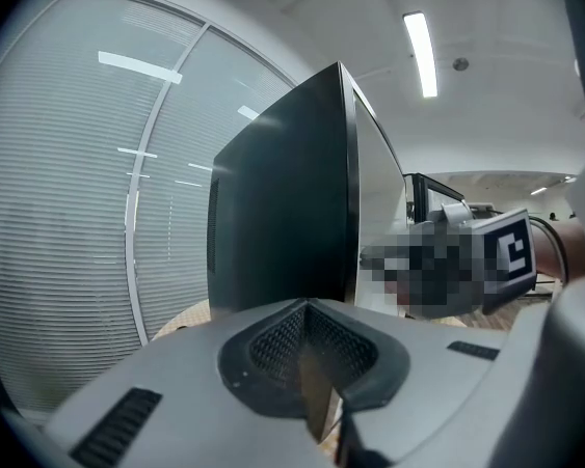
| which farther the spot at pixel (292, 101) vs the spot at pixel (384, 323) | The spot at pixel (292, 101) |
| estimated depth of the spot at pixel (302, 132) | 135 mm |
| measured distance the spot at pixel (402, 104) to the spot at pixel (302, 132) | 3560 mm |
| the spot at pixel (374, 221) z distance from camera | 440 mm |
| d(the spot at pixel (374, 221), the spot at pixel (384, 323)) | 432 mm |
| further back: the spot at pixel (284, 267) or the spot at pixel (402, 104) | The spot at pixel (402, 104) |
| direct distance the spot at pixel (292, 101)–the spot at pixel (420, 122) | 3548 mm |
